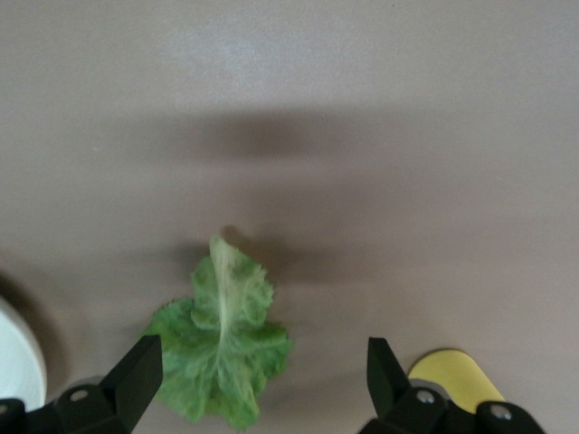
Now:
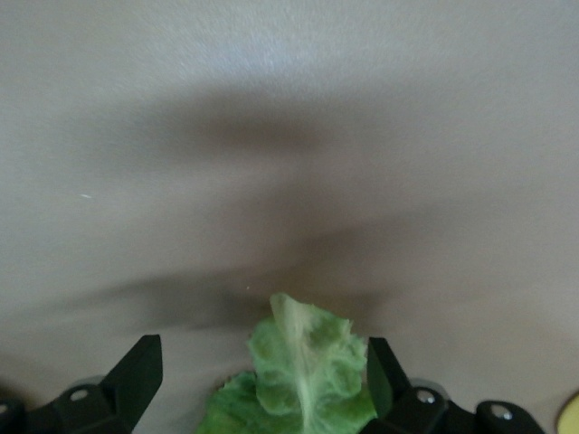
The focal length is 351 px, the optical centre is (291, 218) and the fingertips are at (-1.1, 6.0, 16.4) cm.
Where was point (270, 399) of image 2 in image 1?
[199, 317]
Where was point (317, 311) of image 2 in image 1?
[240, 254]
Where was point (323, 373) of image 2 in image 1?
[239, 302]
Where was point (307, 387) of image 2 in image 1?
[225, 307]
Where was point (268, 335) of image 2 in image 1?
[205, 270]
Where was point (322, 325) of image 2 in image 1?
[242, 265]
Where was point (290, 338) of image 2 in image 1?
[218, 268]
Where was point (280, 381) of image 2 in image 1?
[209, 305]
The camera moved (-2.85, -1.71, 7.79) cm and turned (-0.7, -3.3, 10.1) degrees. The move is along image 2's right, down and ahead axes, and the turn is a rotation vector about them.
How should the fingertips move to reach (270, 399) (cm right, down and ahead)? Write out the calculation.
Same point in image 1: (199, 317)
Lens distortion: small
Corrected for the turn = (199, 317) rotated by (0.7, 3.3, -10.1) degrees = (239, 324)
Parallax in y = 324 - 399 = -75 px
Pixels from centre = 324 - 218 = 106 px
Depth = (focal length × move down - pixels from centre × move ahead) / parallax = (351 × (-1.71) - 106 × 7.79) / (-75) = (-600.21 - 825.74) / (-75) = -1425.95 / (-75) = 19.0 cm
Right of the camera = (x - centre x) × depth / focal length = (270 - 291) × 19.0 / 351 = -1.1 cm
Down from the camera = (y - centre y) × depth / focal length = (399 - 218) × 19.0 / 351 = 9.8 cm
Offset = (right, down, depth) - fingertips = (-1.1, 9.8, 19.0) - (-1.1, 6.0, 16.4) = (0.0, 3.8, 2.6) cm
Would the fingertips close on that exact spot? no
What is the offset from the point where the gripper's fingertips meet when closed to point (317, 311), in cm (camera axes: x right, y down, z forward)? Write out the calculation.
Same point in image 1: (240, 254)
Lens distortion: small
Corrected for the turn = (240, 254) rotated by (0.7, 3.3, -10.1) degrees = (267, 256)
Parallax in y = 256 - 311 = -55 px
Pixels from centre = 256 - 218 = 38 px
Depth = (focal length × move down - pixels from centre × move ahead) / parallax = (351 × (-1.71) - 38 × 7.79) / (-55) = (-600.21 - 296.02) / (-55) = -896.23 / (-55) = 16.3 cm
Right of the camera = (x - centre x) × depth / focal length = (317 - 291) × 16.3 / 351 = 1.2 cm
Down from the camera = (y - centre y) × depth / focal length = (311 - 218) × 16.3 / 351 = 4.3 cm
Offset = (right, down, depth) - fingertips = (1.2, 4.3, 16.3) - (-1.1, 6.0, 16.4) = (2.3, -1.7, -0.1) cm
Would the fingertips close on that exact spot? maybe
